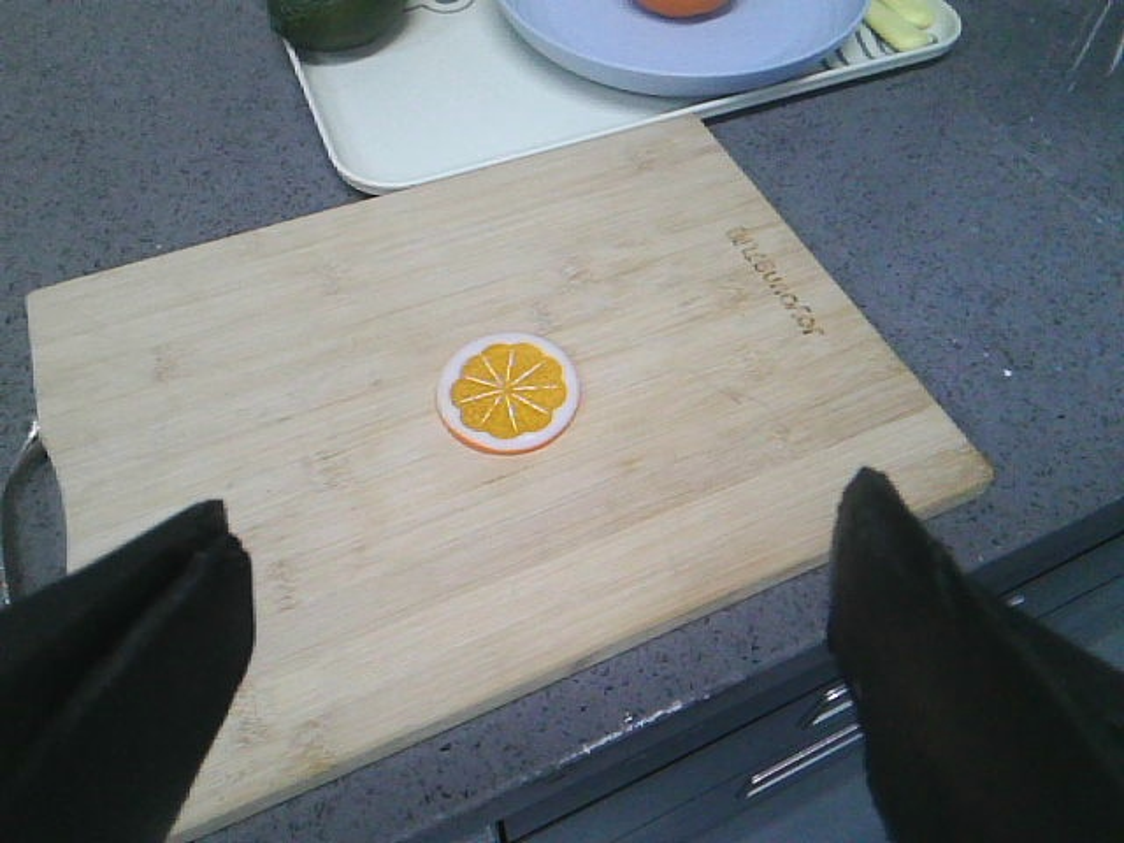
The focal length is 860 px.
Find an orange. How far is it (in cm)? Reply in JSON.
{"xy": [510, 394], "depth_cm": 34.0}
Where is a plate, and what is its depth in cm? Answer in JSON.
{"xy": [763, 43], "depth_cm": 50.9}
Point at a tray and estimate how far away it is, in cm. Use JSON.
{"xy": [453, 97], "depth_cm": 47.8}
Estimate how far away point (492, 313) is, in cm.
36.9
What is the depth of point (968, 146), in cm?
46.1
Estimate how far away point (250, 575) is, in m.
0.100
